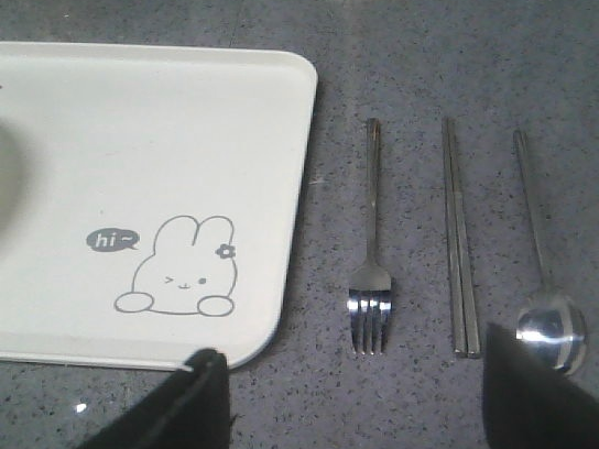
Q: What left-right shift would put the TCP in line with the fork near [370, 281]? (Unit: centimetres)
A: right by 0.8 cm
Q: Report the distance the fork near [370, 281] lies ahead of the fingertips along the gripper's heading. (Unit: centimetres)
A: 18.9 cm
Q: is the gripper right of the plate near [152, 160]
Reply YES or NO.
A: YES
Q: Ignoring left-right and up-down, how far ahead of the fingers along the tool axis is the plate near [152, 160]? (Unit: centimetres)
A: 27.4 cm
